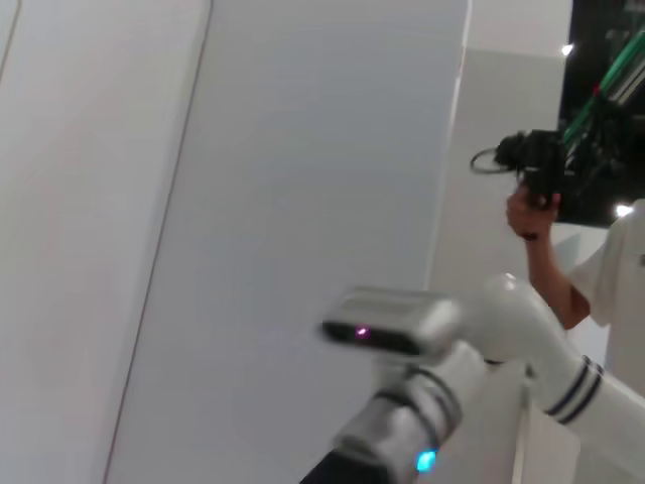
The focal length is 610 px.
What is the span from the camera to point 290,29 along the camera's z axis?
896 mm

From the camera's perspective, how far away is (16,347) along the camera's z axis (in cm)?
59.5

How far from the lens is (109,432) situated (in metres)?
0.817

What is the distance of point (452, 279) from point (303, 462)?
1196mm

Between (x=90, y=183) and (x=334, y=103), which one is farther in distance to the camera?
(x=334, y=103)

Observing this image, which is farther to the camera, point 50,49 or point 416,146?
point 416,146

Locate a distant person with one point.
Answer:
(595,272)

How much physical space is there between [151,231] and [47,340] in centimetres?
23.1

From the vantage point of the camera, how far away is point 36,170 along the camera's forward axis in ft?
1.911

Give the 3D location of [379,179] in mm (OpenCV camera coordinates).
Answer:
(88, -89, 849)

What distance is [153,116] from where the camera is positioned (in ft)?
2.617

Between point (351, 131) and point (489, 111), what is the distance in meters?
1.198

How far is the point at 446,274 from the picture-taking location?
190.8 cm

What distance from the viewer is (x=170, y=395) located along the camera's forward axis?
0.834 m

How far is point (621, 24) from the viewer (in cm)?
427.8

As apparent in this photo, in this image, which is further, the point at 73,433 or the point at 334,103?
the point at 334,103

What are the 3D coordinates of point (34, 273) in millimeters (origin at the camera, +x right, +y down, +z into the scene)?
(-275, 29, 606)

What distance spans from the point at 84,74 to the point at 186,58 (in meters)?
0.251
